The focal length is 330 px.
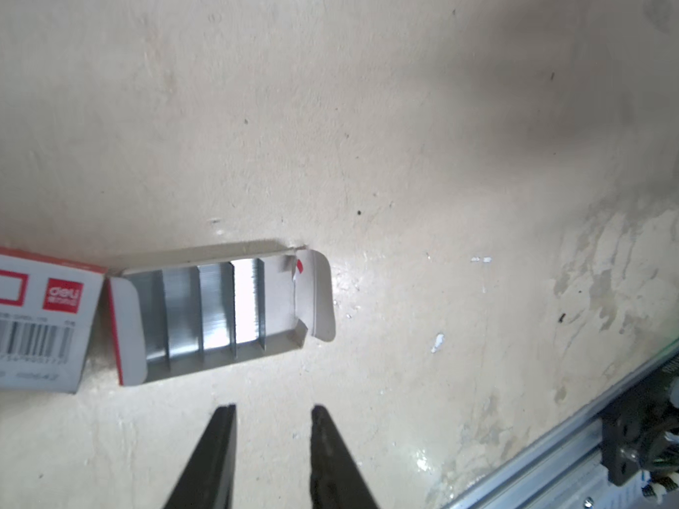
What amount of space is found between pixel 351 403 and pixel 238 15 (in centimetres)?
17.1

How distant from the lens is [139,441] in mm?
123

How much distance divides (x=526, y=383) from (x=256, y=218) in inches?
8.55

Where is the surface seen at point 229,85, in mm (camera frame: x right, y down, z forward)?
(-41, -59, 115)

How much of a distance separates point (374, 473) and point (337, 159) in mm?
160

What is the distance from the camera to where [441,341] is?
0.203 meters

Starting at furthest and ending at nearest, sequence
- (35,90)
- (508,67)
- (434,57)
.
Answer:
(508,67) → (434,57) → (35,90)

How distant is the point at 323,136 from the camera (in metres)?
0.139

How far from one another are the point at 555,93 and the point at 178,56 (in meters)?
0.204

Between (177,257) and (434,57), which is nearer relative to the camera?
(177,257)

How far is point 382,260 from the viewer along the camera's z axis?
0.555 ft

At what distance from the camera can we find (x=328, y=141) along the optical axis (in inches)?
5.54

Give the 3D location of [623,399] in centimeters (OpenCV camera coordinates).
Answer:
(21.9, 10.6, 32.5)

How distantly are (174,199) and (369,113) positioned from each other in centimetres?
9.0

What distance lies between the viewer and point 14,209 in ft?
0.282

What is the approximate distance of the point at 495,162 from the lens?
0.645 ft

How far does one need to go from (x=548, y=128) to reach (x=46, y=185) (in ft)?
0.813

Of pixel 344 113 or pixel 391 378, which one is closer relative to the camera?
pixel 344 113

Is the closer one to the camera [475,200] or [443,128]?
[443,128]

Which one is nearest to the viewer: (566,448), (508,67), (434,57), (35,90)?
(35,90)

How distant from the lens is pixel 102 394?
112mm

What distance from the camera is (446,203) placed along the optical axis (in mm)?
184

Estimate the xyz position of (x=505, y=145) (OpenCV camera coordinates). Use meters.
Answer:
(0.086, -0.056, 0.198)
